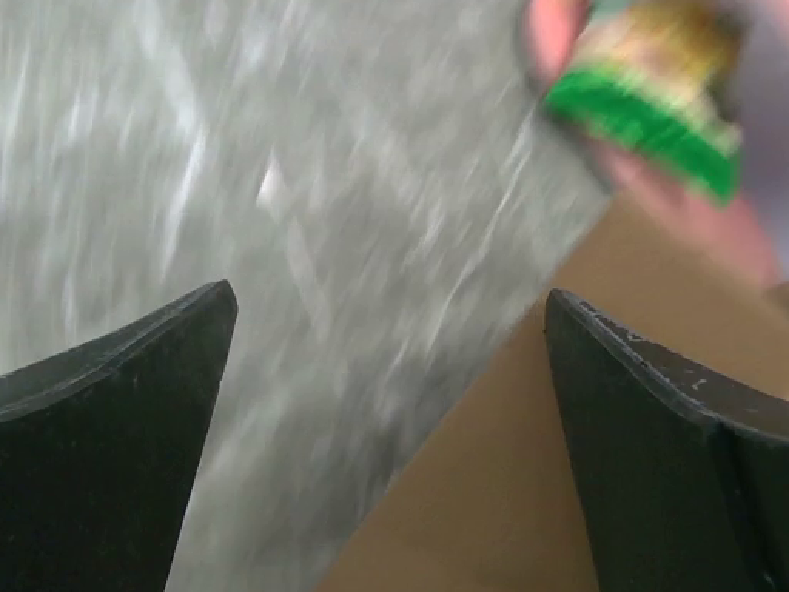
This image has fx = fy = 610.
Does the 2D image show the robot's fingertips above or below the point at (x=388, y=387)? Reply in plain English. The robot's fingertips appear above the point at (x=388, y=387) in the 2D image.
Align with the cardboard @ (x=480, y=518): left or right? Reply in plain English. To line up with the cardboard @ (x=480, y=518), the gripper must shift right.
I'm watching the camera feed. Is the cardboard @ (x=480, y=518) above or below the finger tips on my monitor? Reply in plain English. The cardboard @ (x=480, y=518) appears below the finger tips in the camera image.
